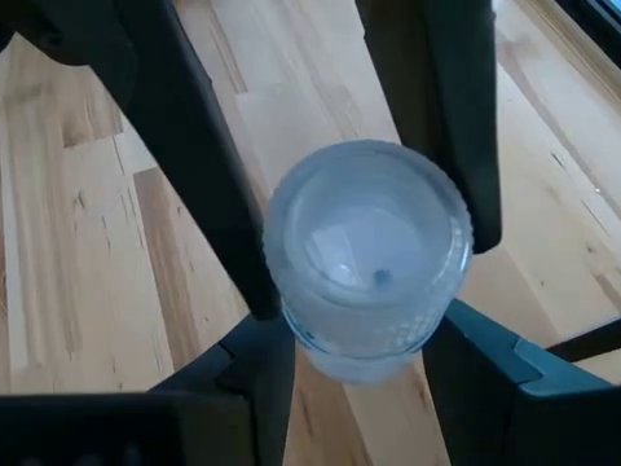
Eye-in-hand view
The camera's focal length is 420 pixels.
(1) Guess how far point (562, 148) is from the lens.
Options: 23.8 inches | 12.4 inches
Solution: 12.4 inches
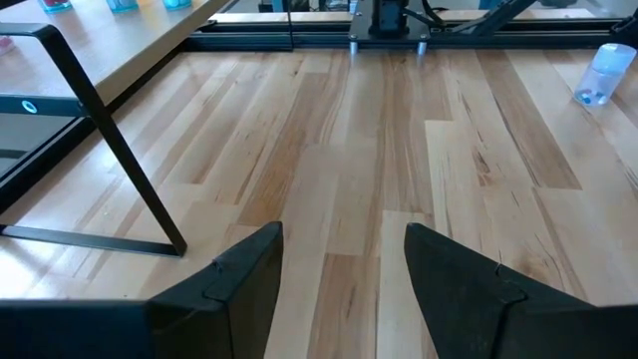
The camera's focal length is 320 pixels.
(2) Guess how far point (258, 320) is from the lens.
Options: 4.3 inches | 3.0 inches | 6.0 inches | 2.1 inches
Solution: 3.0 inches
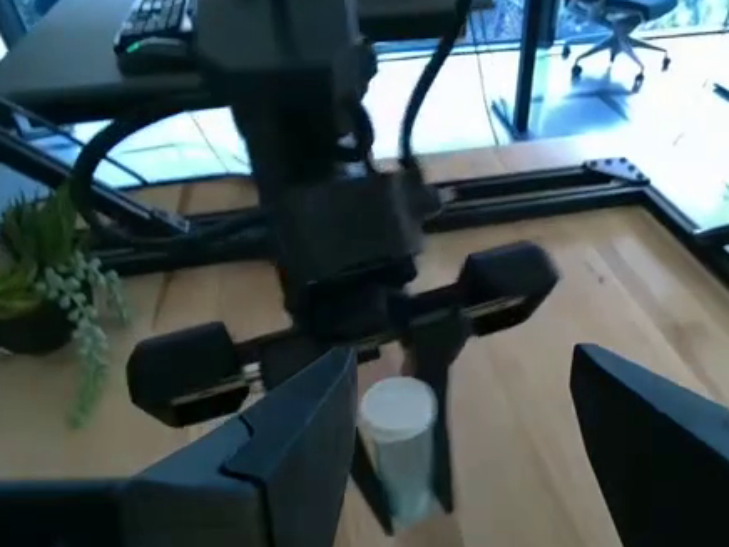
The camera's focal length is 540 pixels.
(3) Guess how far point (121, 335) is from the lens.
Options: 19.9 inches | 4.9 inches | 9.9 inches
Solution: 19.9 inches
